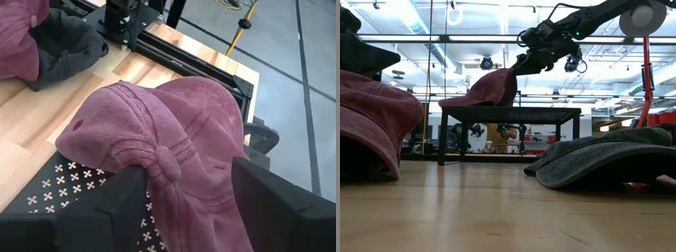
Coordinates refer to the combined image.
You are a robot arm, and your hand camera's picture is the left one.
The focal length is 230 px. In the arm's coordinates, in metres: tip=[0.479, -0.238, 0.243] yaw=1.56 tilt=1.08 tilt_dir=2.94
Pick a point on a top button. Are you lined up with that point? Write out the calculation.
Top button: pixel (168, 164)
Spot straight below the gripper: (181, 177)
Gap right in the picture ≈ -0.009 m
Gap up in the picture ≈ 0.003 m
Picture right, in the arm's axes = (cos(yaw), sin(yaw)) = (cos(1.56), sin(1.56)) = (0.011, 1.000)
Picture up, in the arm's axes = (-sin(yaw), cos(yaw)) = (-1.000, 0.011)
Move = gap right × picture right + gap up × picture up = -0.009 × (0.011, 1.000) + 0.003 × (-1.000, 0.011) = (-0.003, -0.009) m
New position = tip + move = (0.479, -0.238) + (-0.003, -0.009) = (0.476, -0.247) m
Length of the move = √((-0.003)² + (-0.009)²) = 0.009 m
Lined up (within 0.02 m)? 0.009 < 0.02, so yes
